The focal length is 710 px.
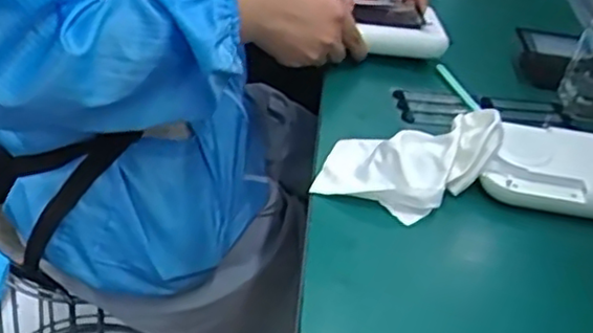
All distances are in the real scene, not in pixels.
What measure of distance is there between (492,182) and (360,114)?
0.129m

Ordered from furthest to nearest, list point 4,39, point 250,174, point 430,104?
point 250,174 > point 430,104 > point 4,39

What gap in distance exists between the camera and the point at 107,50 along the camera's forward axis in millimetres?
564

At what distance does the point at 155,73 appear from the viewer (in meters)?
0.590

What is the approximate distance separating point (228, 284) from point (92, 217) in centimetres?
17.2

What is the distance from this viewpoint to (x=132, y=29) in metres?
0.567

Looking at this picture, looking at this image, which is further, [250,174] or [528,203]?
[250,174]

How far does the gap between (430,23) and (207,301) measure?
1.226 ft

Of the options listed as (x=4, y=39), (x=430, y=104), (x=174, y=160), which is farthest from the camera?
(x=174, y=160)

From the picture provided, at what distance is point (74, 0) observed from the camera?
54.7cm

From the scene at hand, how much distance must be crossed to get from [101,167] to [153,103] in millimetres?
149

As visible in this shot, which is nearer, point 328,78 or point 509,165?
point 509,165

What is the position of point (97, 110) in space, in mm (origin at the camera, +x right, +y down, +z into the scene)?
(-163, -46, 578)

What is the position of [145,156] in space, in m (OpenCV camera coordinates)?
(-0.153, -0.010, 0.711)

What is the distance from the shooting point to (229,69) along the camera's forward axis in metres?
0.595

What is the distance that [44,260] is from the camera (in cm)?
73.9

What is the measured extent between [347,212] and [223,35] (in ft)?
0.614

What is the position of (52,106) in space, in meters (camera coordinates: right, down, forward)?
(-0.192, -0.048, 0.552)

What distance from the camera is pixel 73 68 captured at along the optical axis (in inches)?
21.16

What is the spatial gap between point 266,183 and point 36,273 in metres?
0.280

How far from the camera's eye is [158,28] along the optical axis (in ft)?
1.876

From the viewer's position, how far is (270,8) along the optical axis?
0.619 m

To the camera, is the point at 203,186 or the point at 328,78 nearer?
the point at 328,78
